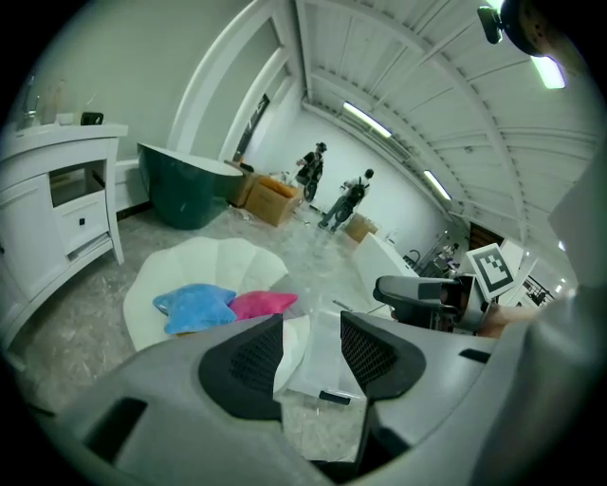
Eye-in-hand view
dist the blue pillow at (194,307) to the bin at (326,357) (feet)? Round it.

2 ft

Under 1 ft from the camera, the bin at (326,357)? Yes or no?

no

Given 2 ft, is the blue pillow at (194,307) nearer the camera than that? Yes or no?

yes

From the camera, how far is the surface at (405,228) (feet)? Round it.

15 ft

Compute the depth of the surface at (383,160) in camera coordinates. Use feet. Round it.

12 ft

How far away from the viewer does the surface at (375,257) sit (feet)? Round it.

7 ft

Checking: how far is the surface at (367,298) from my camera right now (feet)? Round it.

6 ft

